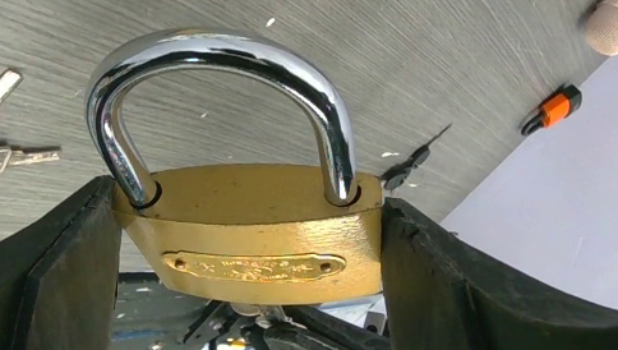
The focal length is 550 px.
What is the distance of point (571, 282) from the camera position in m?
0.70

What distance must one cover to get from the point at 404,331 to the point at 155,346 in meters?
0.39

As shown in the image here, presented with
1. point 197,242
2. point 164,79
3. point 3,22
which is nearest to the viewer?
point 197,242

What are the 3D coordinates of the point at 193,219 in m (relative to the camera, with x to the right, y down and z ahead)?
(-0.029, 0.011, 0.135)

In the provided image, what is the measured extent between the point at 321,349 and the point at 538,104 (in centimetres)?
52.4

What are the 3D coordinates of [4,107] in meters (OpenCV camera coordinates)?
(-0.125, -0.027, 0.215)

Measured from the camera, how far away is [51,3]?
0.20 meters

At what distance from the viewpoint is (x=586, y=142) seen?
0.71 meters

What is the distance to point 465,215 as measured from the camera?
767 millimetres

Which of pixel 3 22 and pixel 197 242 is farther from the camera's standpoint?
pixel 3 22

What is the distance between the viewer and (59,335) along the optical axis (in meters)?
0.09

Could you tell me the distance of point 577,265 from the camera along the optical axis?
2.305 feet

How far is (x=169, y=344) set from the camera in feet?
1.58

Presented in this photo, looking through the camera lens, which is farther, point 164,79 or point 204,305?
point 204,305

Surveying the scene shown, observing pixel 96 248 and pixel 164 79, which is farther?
pixel 164 79

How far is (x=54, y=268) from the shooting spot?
0.09 metres

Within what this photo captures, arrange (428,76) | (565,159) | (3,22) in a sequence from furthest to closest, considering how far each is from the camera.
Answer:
(565,159) > (428,76) > (3,22)

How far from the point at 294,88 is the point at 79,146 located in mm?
181

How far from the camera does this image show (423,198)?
634 millimetres

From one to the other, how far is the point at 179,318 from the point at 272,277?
13.33 inches

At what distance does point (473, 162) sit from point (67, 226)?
584mm

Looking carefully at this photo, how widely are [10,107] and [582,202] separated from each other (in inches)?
26.48

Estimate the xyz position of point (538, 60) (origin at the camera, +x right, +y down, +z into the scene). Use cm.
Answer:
(22.0, -11.1, 54.0)
